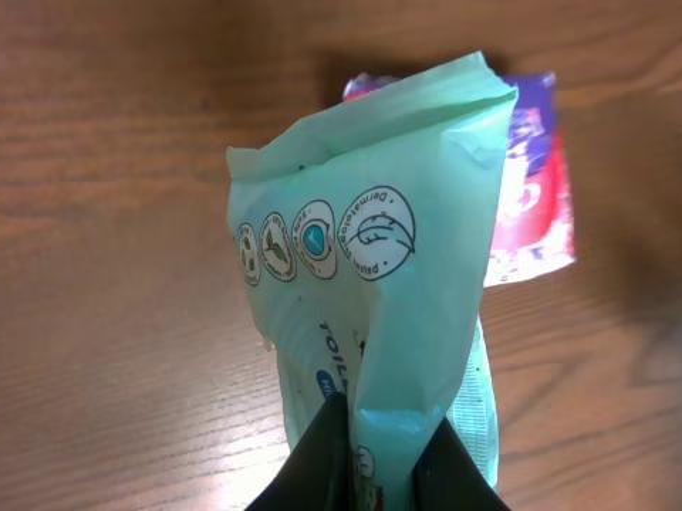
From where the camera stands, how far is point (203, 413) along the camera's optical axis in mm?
290

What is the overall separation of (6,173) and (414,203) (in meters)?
0.277

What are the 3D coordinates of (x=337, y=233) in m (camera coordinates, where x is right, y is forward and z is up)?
(0.000, 0.086, 0.004)

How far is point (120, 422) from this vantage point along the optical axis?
0.926 ft

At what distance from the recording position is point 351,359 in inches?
3.64

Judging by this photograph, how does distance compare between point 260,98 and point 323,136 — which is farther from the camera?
point 260,98

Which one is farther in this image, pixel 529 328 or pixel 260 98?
pixel 529 328

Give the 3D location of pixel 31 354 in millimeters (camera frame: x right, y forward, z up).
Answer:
(-175, 272, -56)

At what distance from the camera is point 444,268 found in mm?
77

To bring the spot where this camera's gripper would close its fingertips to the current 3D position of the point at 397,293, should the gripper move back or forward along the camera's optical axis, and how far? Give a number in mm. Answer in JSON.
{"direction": "back", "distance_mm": 17}

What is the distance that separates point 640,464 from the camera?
34.9 cm

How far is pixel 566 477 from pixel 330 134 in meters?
0.358

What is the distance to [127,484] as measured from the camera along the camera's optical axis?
0.284 m

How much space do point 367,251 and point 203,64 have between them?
24.9 centimetres

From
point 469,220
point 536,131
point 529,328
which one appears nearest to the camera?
point 469,220

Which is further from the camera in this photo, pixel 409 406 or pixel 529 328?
pixel 529 328

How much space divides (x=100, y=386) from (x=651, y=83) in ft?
1.446

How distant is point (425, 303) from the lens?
3.05 inches

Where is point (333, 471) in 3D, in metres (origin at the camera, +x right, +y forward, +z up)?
(-0.001, 0.066, -0.031)

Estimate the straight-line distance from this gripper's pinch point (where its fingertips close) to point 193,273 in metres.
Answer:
0.214

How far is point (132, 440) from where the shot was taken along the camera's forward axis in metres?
0.284

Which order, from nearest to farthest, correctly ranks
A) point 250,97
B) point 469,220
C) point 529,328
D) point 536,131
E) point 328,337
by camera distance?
point 469,220, point 328,337, point 536,131, point 250,97, point 529,328

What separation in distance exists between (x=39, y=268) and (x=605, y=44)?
0.410 meters

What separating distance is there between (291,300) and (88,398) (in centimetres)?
23.2

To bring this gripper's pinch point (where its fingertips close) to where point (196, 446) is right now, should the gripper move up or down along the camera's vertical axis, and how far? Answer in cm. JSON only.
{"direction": "down", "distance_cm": 8.4}

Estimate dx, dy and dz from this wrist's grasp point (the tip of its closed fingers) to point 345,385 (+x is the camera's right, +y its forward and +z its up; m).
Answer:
(-0.005, 0.001, 0.007)

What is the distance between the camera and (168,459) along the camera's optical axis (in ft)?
0.944
